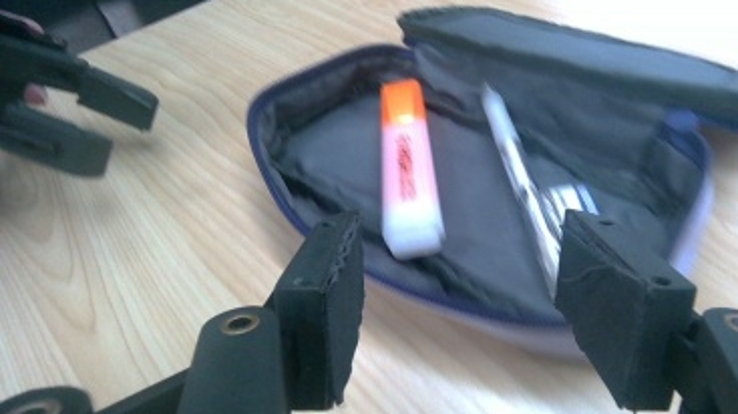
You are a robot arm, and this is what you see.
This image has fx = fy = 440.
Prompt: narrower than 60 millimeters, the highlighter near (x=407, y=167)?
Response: Yep

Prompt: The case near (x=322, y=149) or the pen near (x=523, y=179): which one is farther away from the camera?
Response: case

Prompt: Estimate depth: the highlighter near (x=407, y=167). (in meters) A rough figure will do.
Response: 0.20

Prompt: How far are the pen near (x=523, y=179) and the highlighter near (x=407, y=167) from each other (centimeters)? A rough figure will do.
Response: 5

